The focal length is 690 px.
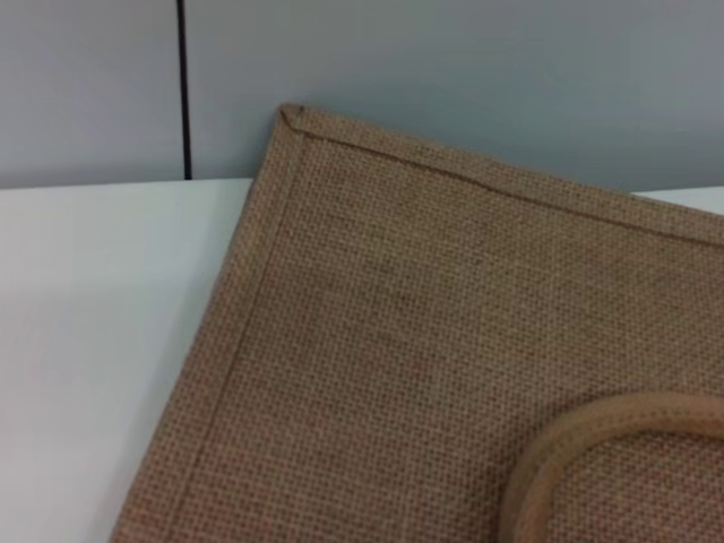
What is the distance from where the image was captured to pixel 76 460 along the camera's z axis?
21.1 cm

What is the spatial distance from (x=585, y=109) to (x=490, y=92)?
0.045 meters

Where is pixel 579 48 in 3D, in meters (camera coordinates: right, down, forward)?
(0.089, -0.090, 0.275)

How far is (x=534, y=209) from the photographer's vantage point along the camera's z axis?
286 mm

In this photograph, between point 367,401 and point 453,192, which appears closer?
point 367,401

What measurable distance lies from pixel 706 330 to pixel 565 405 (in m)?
0.072

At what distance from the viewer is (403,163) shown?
11.29 inches

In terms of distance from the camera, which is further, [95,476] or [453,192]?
[453,192]

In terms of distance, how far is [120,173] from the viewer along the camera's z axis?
0.972ft

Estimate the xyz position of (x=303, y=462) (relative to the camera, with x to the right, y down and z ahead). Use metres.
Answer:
(-0.015, 0.056, 0.205)

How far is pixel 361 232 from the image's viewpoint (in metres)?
0.263

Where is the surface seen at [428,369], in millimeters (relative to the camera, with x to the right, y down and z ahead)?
(25, 32, 231)

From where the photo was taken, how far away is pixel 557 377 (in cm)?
23.7

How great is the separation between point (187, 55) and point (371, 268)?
105 millimetres

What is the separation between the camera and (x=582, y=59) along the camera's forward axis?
28.0 centimetres

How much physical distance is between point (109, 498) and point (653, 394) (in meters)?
0.176

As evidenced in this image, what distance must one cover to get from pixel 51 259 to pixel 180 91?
0.264ft

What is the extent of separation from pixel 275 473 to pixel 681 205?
0.678ft

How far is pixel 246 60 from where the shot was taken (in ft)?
0.864

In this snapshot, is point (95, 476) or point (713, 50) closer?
point (95, 476)

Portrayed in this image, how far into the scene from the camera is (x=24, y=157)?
284 mm
